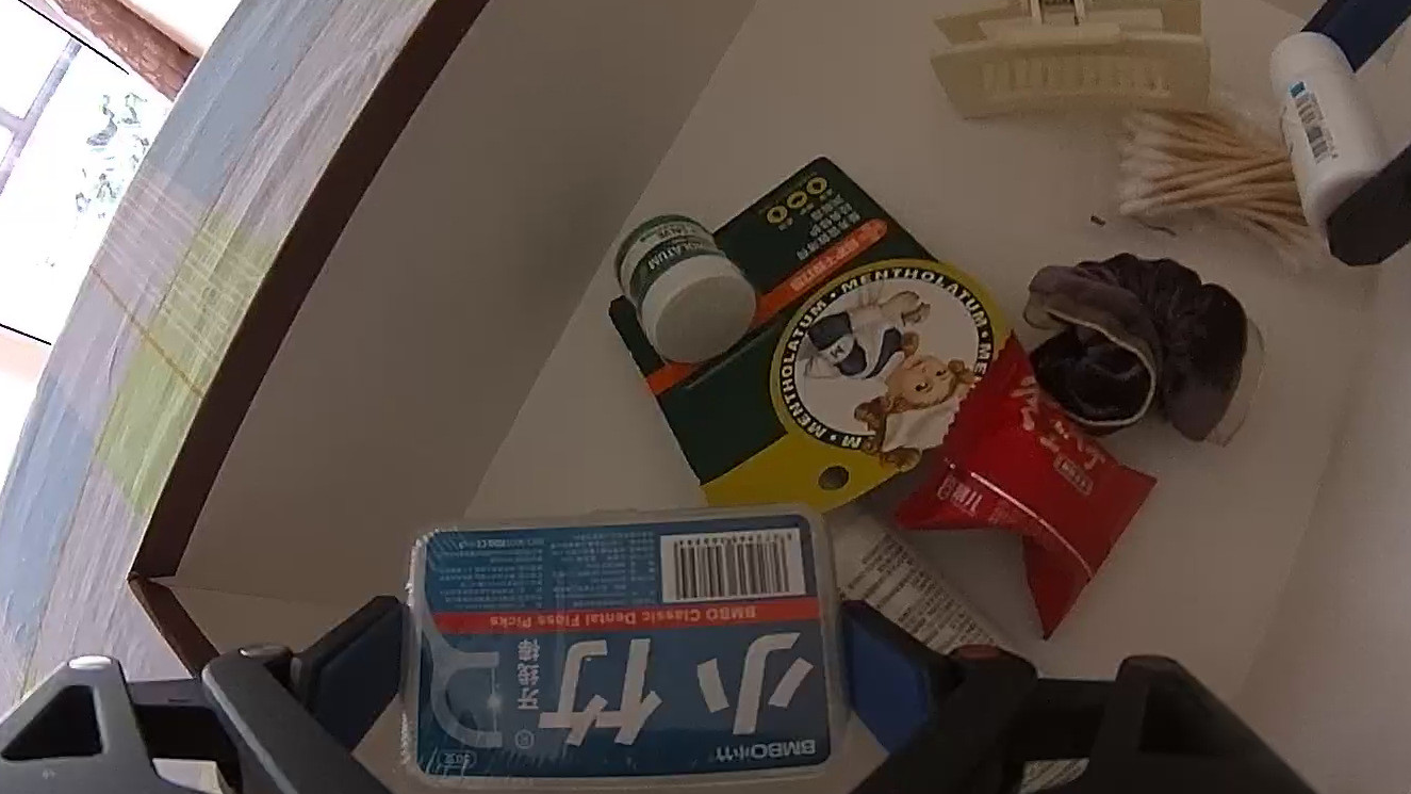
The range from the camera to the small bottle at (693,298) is 8.4 in.
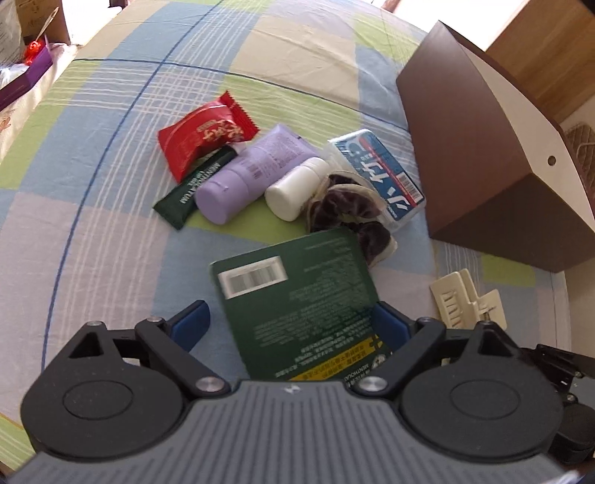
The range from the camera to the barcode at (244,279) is 5.4 in.
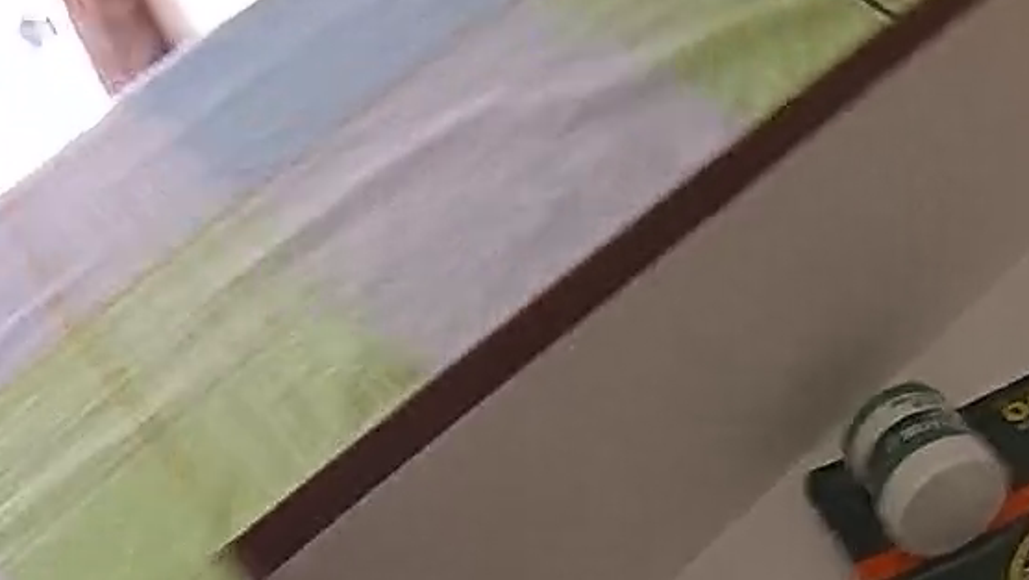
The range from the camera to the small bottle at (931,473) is 12.9 in.
